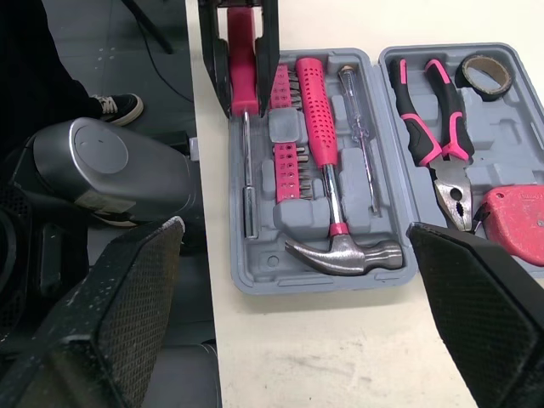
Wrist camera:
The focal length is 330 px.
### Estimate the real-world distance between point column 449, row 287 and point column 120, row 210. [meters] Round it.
0.35

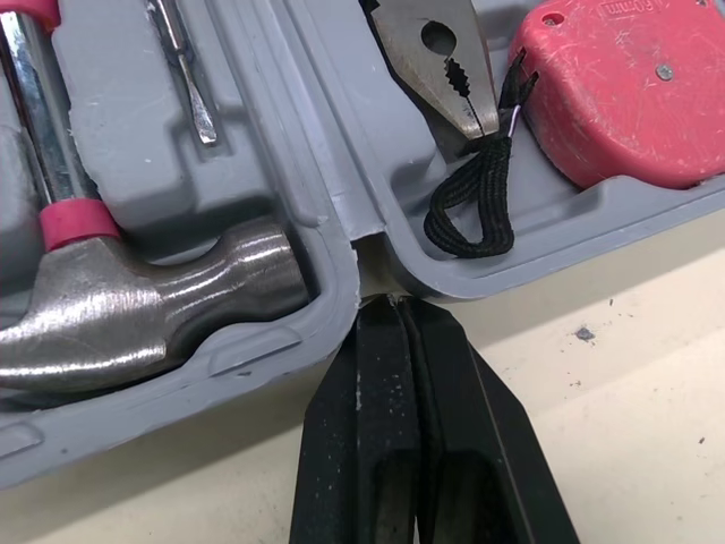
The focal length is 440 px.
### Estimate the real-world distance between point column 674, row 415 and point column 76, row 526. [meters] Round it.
0.13

